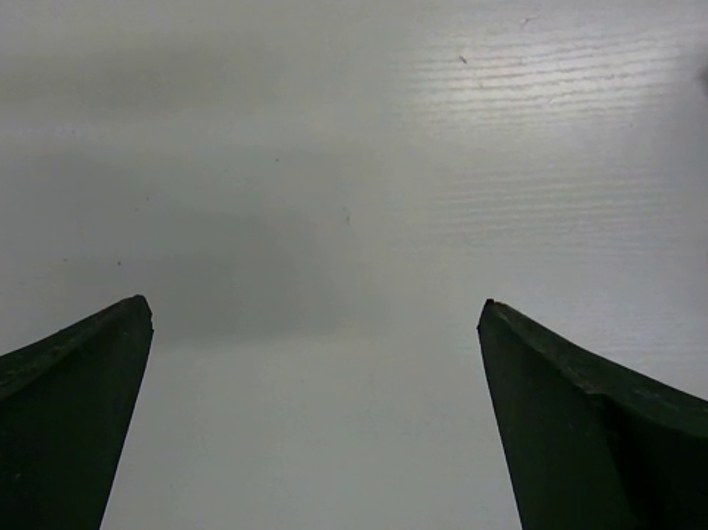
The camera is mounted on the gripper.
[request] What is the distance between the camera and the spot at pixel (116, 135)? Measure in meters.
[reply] The camera is 0.27 m from the spot at pixel (116, 135).
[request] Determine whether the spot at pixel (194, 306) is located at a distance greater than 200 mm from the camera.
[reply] yes
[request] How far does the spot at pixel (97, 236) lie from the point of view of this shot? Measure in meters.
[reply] Close to 0.29 m.
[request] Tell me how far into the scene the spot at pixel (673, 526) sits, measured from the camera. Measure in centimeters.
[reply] I'd say 7 cm.
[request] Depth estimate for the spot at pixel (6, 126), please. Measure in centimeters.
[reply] Looks like 27 cm.
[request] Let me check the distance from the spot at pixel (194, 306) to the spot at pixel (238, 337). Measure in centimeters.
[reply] 3 cm
